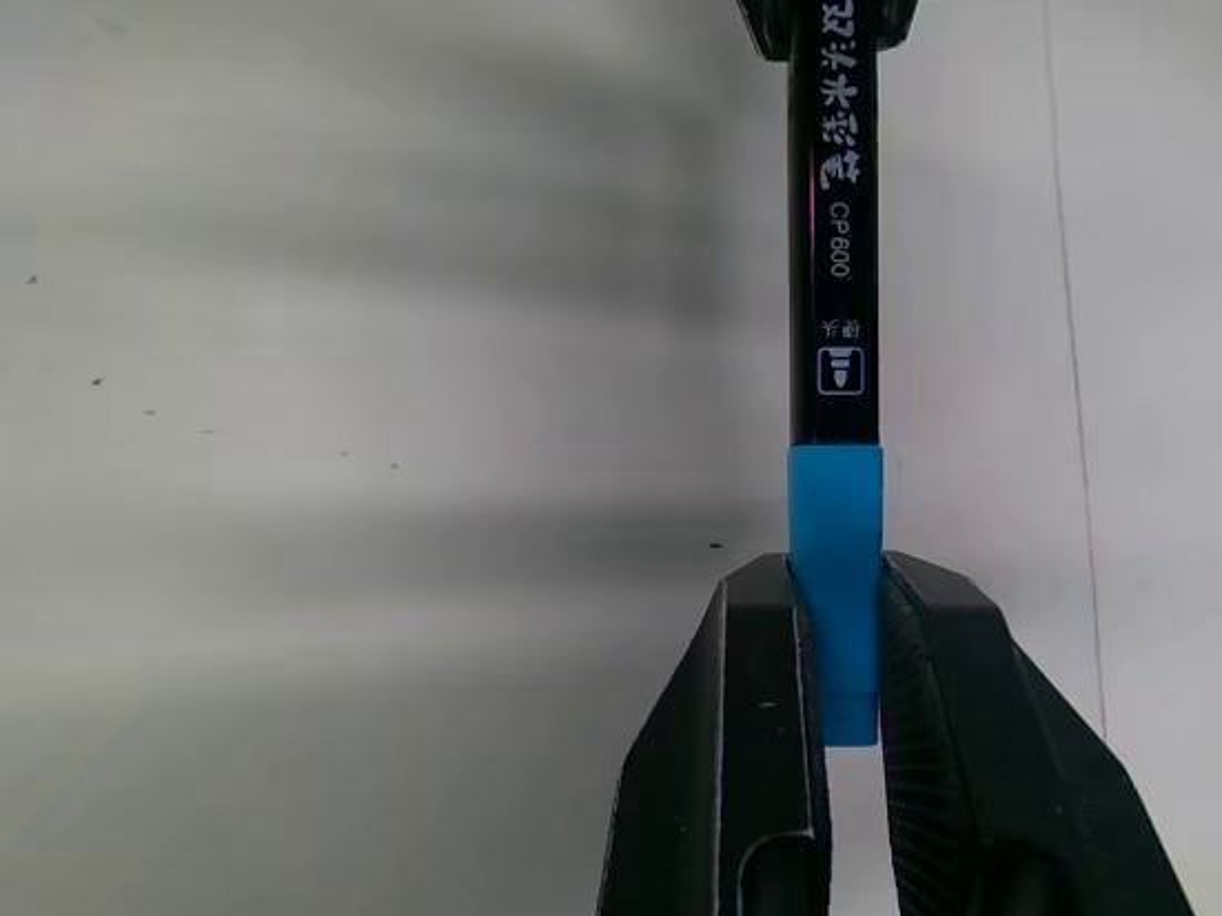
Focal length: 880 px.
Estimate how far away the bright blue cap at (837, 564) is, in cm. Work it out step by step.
Real span: about 3.3 cm
Edges: (837, 444), (837, 746)
Span in the image = 746 - 444 = 302 px
Distance from the camera = focal length * real span / span in the image = 880 * 3.3 / 302 = 9.6 cm
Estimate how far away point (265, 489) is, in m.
0.13
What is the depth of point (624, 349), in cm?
15.9
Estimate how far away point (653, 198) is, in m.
0.17
